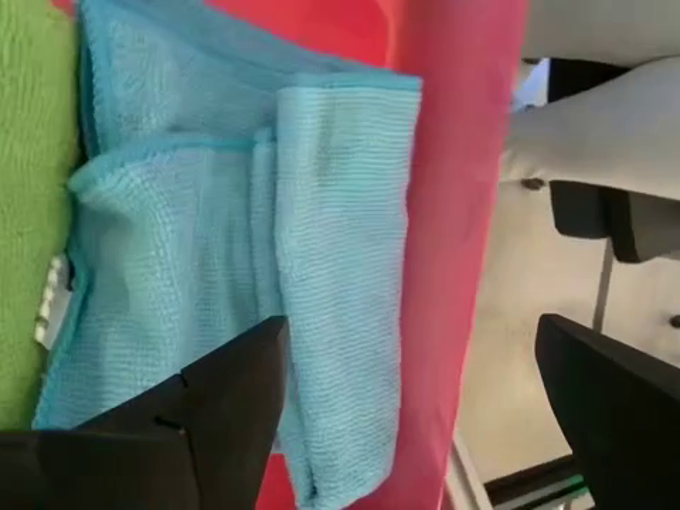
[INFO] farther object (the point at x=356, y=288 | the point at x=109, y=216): The point at x=356, y=288
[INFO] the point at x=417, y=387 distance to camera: 0.186 metres
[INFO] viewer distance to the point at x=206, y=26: 0.147 metres
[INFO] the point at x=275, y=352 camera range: 0.091 metres
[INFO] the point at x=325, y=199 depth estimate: 0.146 metres
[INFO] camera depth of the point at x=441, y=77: 0.177 metres
